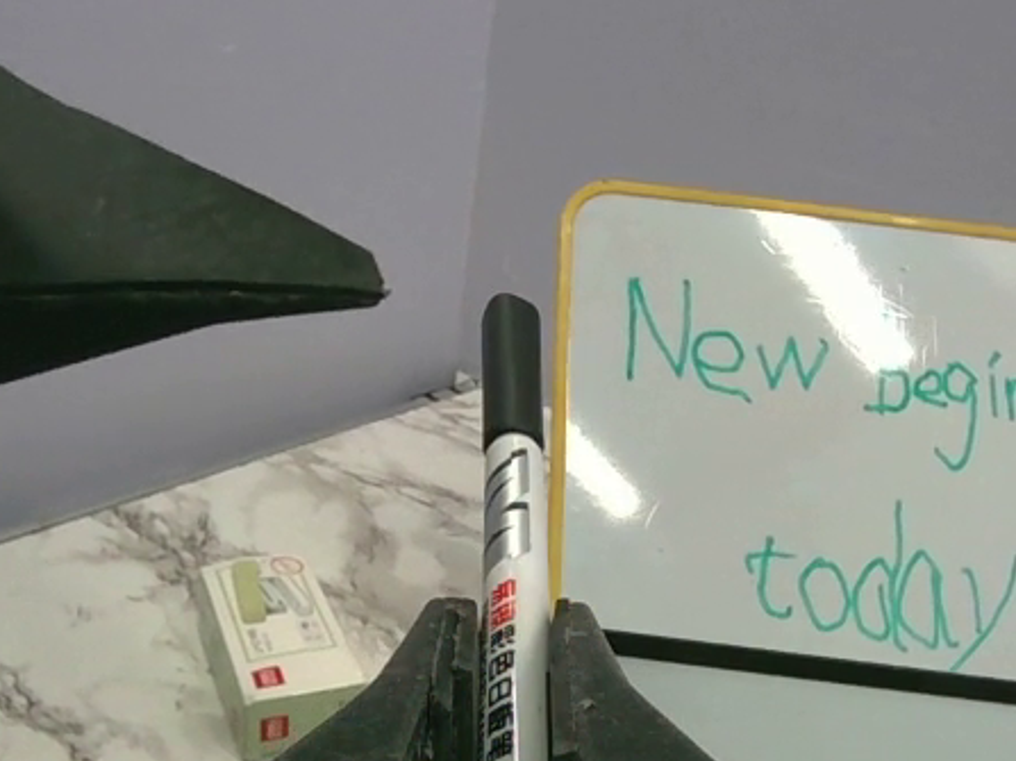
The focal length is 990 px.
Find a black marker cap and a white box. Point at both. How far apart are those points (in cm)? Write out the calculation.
Black marker cap: pixel (510, 321), depth: about 18.9 cm
White box: pixel (289, 678), depth: about 43.2 cm
Offset in the image plane: about 15.5 cm
Depth offset = 43.2 - 18.9 = 24.3 cm
Straight-line distance = sqrt(offset in the image plane^2 + depth offset^2) = sqrt(15.5^2 + 24.3^2) = 28.8 cm
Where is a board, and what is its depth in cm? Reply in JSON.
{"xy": [892, 421], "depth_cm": 47.0}
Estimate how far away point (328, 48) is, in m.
0.653
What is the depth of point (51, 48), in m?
0.514
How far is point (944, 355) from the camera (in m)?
0.479
